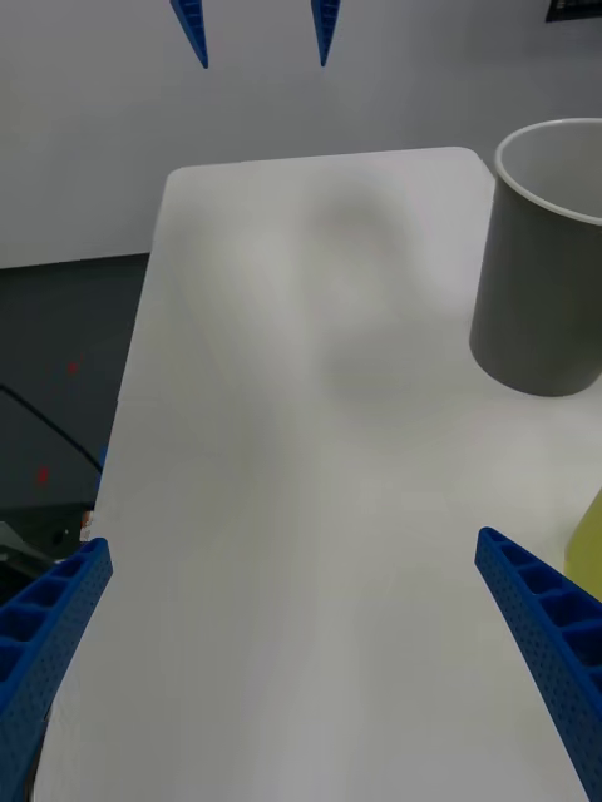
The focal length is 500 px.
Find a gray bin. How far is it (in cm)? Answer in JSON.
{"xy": [541, 287], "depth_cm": 45.1}
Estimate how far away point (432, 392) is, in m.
0.575
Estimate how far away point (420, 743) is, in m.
0.362
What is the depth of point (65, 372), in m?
1.630
